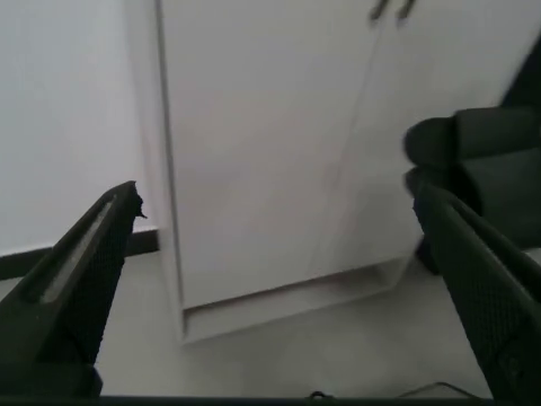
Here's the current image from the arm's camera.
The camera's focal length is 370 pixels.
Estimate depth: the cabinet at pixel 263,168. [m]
0.423m
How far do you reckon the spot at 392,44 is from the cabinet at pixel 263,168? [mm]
187mm
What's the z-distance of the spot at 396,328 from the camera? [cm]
72.3cm
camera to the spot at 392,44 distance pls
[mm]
392mm
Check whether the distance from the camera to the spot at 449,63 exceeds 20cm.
yes
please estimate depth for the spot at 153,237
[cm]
73.4cm
